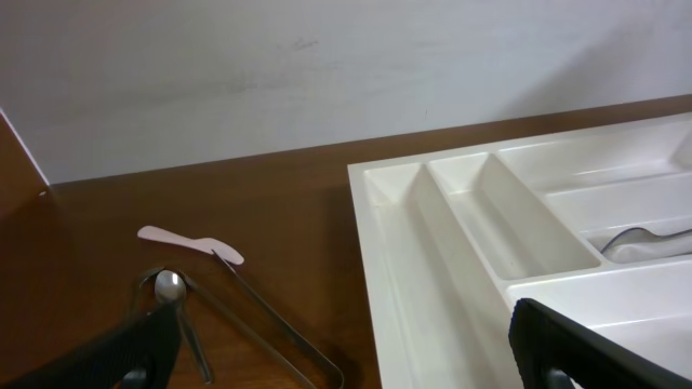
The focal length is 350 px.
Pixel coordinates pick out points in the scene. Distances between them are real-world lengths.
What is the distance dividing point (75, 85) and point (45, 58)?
0.166 ft

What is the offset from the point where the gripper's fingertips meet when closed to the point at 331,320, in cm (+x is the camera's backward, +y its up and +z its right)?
(-21.0, -7.5, -1.3)

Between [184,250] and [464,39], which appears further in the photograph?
[464,39]

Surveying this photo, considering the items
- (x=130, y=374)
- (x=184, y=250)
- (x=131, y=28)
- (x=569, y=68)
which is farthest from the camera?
(x=569, y=68)

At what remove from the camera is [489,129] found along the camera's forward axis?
59.2cm

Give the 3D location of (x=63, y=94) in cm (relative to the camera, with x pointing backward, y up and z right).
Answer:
(-57.0, 16.6, -46.7)

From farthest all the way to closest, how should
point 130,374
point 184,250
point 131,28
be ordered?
point 131,28 > point 184,250 > point 130,374

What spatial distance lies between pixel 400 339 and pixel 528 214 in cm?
20.2

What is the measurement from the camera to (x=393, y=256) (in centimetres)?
36.2

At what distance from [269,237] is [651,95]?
0.68 m

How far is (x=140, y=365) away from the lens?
79 mm

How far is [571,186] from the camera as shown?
1.381 ft

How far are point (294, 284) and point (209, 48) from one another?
0.41 m

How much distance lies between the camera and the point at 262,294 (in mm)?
343

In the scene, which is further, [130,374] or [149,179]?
[149,179]

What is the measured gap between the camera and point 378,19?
53.2 cm

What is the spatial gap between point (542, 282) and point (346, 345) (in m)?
0.15

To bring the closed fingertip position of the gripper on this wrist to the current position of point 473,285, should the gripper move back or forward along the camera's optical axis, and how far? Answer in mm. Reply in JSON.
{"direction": "forward", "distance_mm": 191}

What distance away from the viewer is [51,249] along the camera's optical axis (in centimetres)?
46.4

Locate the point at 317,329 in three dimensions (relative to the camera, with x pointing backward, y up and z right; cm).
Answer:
(-30.1, -11.5, -2.6)

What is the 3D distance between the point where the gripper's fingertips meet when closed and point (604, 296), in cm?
24.9

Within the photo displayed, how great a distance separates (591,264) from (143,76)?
0.64 meters

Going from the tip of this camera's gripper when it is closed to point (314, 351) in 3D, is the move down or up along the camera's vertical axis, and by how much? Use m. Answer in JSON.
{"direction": "down", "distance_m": 0.093}

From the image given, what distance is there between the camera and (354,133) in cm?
61.9

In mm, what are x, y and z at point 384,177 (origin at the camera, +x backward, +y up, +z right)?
(-424, 21, 44)

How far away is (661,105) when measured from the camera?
0.57m

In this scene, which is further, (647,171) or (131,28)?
(131,28)
